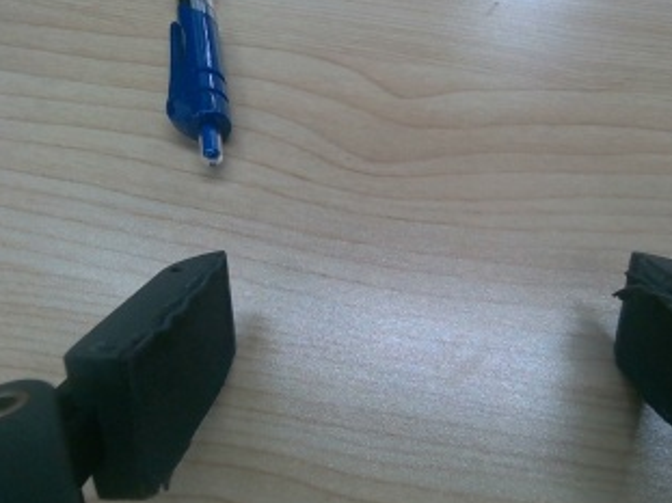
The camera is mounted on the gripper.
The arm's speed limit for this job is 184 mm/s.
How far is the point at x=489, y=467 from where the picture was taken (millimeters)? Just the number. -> 90
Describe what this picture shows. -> A blue pen lies on a light wood-grain surface, with two dark gripper fingers in the foreground.
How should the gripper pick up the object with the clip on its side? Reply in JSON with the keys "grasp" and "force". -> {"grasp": "close the fingers across the middle of the barrel", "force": "gentle but firm"}
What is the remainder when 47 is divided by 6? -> The remainder is 5.
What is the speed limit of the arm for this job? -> The arm's speed limit is 184 mm/s.
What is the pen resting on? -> The pen is resting on a light surface with a wood-grain pattern.
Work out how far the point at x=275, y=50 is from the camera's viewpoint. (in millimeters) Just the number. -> 149
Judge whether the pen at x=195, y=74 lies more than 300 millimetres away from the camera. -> nope
